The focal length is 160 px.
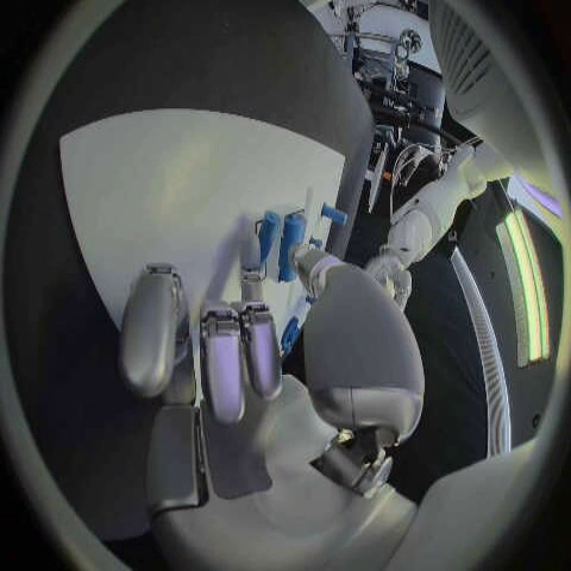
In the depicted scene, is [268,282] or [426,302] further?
[426,302]

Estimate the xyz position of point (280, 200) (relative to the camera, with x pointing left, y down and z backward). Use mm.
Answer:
(1, -72, -162)

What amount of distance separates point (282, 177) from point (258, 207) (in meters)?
0.039

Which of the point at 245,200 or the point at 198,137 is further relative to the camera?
the point at 245,200

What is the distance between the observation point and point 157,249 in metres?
0.080

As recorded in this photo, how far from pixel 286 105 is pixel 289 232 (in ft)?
0.332

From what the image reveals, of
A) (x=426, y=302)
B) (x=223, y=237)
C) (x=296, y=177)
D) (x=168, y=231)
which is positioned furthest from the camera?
(x=426, y=302)

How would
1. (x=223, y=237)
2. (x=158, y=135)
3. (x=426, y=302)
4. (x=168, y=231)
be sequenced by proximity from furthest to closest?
(x=426, y=302) → (x=223, y=237) → (x=168, y=231) → (x=158, y=135)

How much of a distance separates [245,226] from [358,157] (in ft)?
1.453

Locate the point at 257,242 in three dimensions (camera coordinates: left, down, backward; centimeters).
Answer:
(2.4, -3.5, -15.9)

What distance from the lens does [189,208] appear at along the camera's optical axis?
88 millimetres

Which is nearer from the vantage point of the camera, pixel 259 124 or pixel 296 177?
pixel 259 124

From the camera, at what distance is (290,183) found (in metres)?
0.167

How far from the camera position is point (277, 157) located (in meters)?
0.134

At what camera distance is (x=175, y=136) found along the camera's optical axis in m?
0.062

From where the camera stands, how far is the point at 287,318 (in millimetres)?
326

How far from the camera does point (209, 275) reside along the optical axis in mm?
123

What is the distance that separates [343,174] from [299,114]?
223mm

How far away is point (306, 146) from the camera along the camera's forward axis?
164 millimetres

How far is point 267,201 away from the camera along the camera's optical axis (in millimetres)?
147

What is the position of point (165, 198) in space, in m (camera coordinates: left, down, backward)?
(0.066, -0.040, -0.073)

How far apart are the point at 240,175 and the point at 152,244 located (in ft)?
0.245
